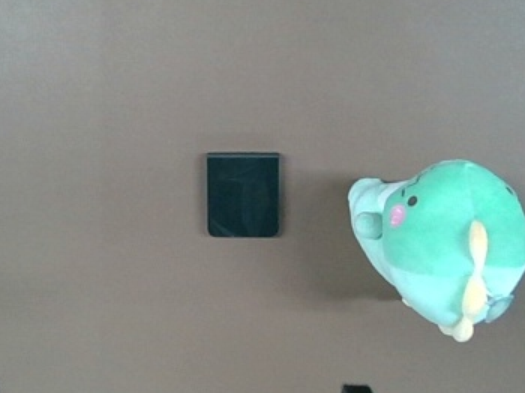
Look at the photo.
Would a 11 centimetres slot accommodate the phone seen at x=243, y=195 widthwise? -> Yes
